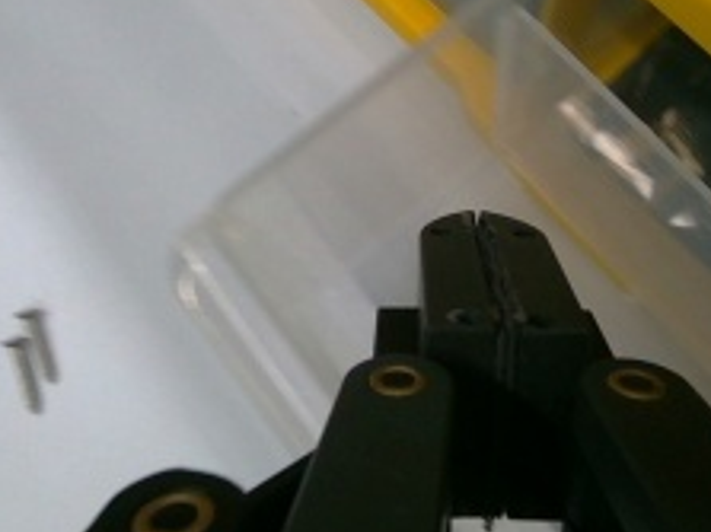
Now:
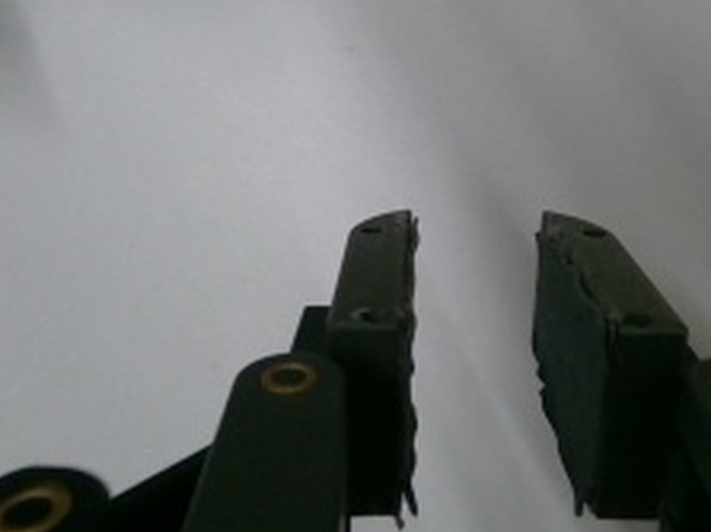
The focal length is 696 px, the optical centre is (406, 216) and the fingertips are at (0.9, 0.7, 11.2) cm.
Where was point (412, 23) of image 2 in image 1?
[39, 124]
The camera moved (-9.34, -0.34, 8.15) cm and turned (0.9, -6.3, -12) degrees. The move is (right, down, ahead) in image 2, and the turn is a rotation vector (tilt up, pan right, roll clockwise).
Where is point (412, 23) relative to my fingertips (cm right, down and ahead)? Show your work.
Same point in image 1: (39, 124)
Lens distortion: small
With the camera's turn undone = (39, 124) rotated by (-0.9, 6.3, 12) degrees = (156, 76)
Parallax in x = 156 - 412 = -256 px
Pixels from centre = 156 - 406 = -250 px
Depth = (focal length × move right - pixels from centre × move ahead) / parallax = (696 × (-9.34) - (-250) × 8.15) / (-256) = (-6500.64 - (-2037.5)) / (-256) = -4463.14 / (-256) = 17.4 cm
Right of the camera = (x - centre x) × depth / focal length = (412 - 406) × 17.4 / 696 = 0.1 cm
Down from the camera = (y - centre y) × depth / focal length = (23 - 216) × 17.4 / 696 = -4.8 cm
Offset = (right, down, depth) - fingertips = (0.1, -4.8, 17.4) - (0.9, 0.7, 11.2) = (-0.8, -5.5, 6.2) cm
Is that point where the fingertips would close? no
